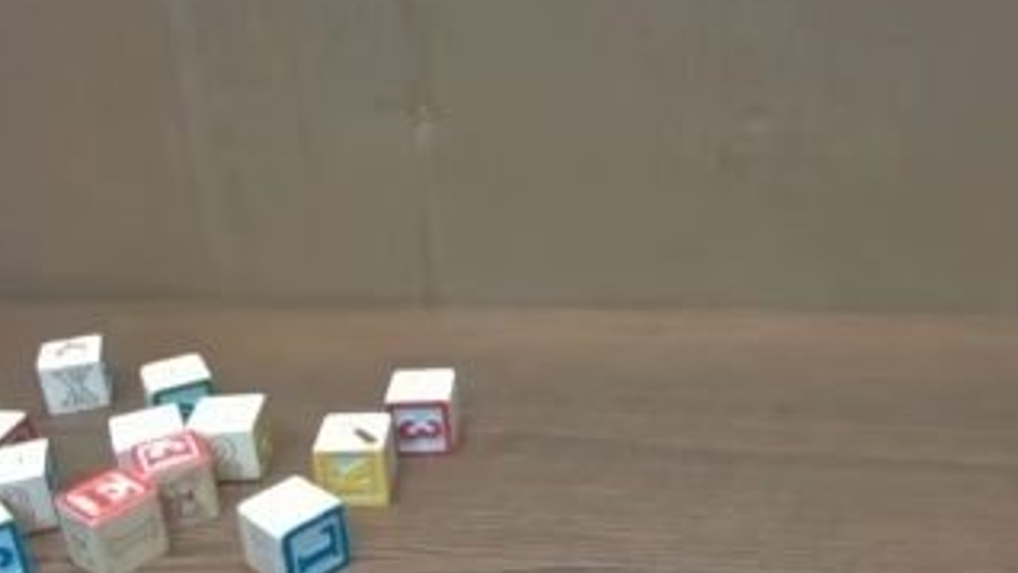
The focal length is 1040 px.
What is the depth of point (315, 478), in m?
0.445
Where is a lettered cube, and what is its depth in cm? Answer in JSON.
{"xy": [356, 443], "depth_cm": 44.4}
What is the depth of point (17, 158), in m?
0.657
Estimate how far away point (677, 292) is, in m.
0.627
